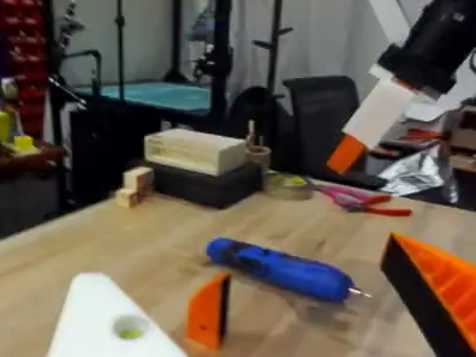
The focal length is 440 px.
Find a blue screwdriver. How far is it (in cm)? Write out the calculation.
Pixel: (309, 278)
Endpoints: (206, 249), (369, 295)
Span in pixels = √((369 - 206)² + (295 - 249)²) = 169 px
Physical span ≈ 22.7 cm
Depth = focal length × physical span / span in pixels = 440 × 22.7 / 169 = 59.1 cm
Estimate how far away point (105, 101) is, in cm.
228.5
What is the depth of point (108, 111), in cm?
224.0
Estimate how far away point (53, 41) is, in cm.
304.6
